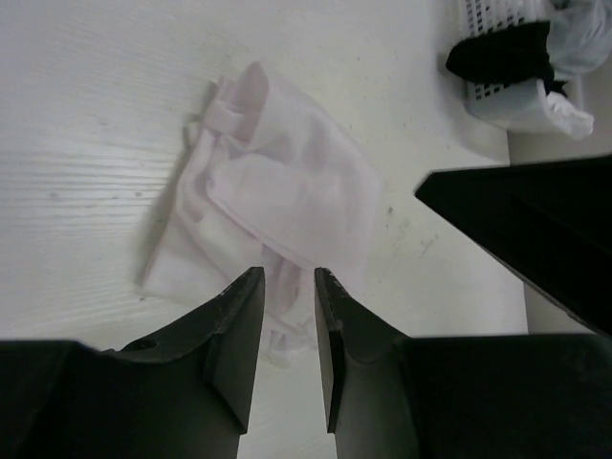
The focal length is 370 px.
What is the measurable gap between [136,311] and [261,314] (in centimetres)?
10.9

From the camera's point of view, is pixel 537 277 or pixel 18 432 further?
pixel 537 277

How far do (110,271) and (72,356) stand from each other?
0.20 meters

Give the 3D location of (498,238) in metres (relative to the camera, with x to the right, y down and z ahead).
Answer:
(0.079, 0.001, 0.147)

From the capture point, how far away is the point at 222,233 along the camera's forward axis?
0.852 ft

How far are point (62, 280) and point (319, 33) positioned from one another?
295 mm

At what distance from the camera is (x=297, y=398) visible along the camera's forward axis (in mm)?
295

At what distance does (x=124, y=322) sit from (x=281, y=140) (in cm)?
17.4

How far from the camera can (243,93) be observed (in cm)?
27.8

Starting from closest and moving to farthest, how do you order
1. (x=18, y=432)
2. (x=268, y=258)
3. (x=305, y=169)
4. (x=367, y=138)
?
(x=18, y=432), (x=268, y=258), (x=305, y=169), (x=367, y=138)

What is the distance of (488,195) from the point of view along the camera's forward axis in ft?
0.48

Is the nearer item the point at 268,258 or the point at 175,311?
the point at 175,311

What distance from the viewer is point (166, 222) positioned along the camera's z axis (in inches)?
9.24

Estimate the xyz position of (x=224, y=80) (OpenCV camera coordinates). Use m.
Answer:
(-0.054, -0.112, 0.270)

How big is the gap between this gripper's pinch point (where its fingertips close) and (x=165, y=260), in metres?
0.11

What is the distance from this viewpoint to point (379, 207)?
1.260ft

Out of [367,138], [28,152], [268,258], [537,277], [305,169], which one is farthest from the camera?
[367,138]

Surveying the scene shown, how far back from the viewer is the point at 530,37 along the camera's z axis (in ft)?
1.45

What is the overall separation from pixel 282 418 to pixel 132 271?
160 mm

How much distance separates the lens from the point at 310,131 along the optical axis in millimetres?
311

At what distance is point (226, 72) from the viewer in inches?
10.71

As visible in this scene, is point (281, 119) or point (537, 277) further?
point (281, 119)

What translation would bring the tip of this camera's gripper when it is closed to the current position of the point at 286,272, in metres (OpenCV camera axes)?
(-0.005, 0.013, 0.146)

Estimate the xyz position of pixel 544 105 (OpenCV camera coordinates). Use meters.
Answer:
(0.303, -0.159, 0.454)

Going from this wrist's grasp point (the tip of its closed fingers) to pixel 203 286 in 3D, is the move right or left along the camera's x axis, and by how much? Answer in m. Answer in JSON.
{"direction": "left", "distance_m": 0.059}

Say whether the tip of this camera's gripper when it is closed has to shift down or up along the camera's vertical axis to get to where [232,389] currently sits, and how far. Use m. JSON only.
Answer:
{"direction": "down", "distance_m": 0.021}

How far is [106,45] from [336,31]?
0.22m
